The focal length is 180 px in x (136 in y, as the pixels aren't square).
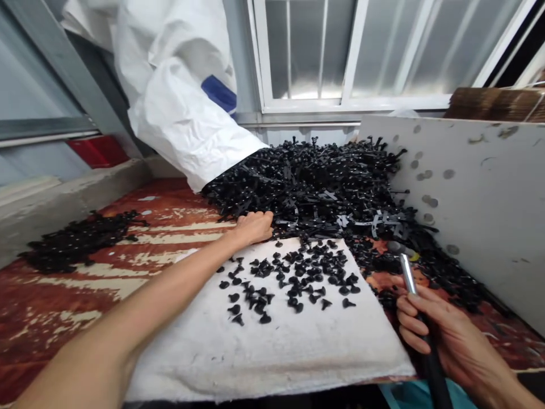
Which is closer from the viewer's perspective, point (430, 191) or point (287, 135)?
point (430, 191)

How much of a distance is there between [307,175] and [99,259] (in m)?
0.57

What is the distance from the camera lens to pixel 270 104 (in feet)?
2.44

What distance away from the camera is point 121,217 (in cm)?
55.0

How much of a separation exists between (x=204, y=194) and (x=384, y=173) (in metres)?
0.59

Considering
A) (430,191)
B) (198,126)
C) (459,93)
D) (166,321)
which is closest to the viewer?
(166,321)

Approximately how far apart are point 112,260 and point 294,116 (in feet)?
2.92

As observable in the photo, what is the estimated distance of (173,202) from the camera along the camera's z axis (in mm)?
647

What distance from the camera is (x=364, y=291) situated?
0.872 feet

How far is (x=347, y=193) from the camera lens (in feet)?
1.40

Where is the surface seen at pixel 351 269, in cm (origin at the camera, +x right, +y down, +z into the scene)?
(14.2, 15.4, 30.5)

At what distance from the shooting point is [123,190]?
731 mm

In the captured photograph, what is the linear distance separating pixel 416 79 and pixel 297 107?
48.9 centimetres

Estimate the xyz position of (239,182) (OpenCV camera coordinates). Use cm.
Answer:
(-9.1, -8.2, 50.9)

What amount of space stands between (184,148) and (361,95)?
29.90 inches

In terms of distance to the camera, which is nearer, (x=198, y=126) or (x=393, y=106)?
(x=198, y=126)

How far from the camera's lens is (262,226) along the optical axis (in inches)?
13.91

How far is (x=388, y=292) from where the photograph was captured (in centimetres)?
27.7

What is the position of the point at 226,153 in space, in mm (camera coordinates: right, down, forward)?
(-118, -177, 474)

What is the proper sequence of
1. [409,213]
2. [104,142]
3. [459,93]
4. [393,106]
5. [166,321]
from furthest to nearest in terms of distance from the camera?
1. [104,142]
2. [393,106]
3. [459,93]
4. [409,213]
5. [166,321]

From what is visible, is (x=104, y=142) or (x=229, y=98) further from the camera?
(x=104, y=142)

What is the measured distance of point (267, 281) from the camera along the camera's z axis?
0.993 ft

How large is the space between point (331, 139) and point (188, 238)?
842 mm
